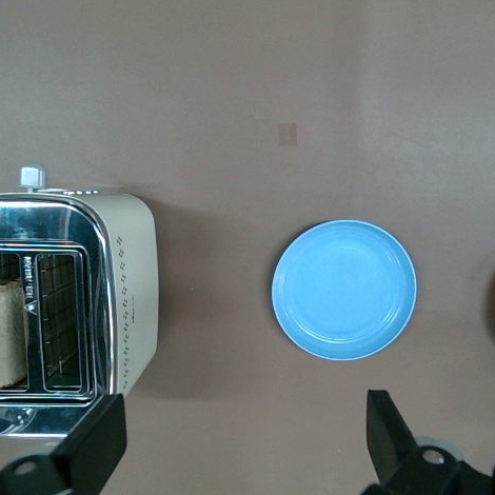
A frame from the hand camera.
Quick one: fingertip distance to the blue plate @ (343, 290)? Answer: 423 mm
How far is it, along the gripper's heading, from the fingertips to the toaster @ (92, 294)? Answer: 227 mm
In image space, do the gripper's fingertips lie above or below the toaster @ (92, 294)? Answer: below
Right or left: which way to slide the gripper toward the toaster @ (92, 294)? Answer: left
